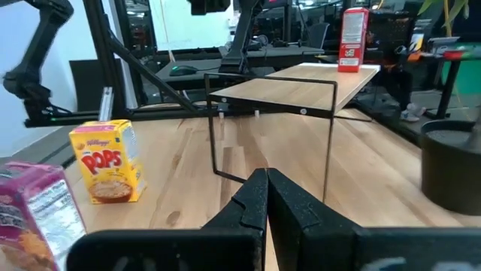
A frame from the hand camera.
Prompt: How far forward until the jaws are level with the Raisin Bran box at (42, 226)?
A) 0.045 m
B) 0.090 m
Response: B

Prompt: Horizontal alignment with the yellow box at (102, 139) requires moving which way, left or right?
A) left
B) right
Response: A

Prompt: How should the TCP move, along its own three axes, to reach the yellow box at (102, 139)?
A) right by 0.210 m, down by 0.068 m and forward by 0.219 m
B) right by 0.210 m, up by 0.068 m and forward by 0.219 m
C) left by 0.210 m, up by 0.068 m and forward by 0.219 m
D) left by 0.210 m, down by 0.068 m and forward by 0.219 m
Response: D

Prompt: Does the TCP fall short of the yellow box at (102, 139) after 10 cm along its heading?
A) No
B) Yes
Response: B

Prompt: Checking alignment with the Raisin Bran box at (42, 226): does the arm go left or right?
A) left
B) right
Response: A

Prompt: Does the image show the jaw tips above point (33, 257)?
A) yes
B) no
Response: A

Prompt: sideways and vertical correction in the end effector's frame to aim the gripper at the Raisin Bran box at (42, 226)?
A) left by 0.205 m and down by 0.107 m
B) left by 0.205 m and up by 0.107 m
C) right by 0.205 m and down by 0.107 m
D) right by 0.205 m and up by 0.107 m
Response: A

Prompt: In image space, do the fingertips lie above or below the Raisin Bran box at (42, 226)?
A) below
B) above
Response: B

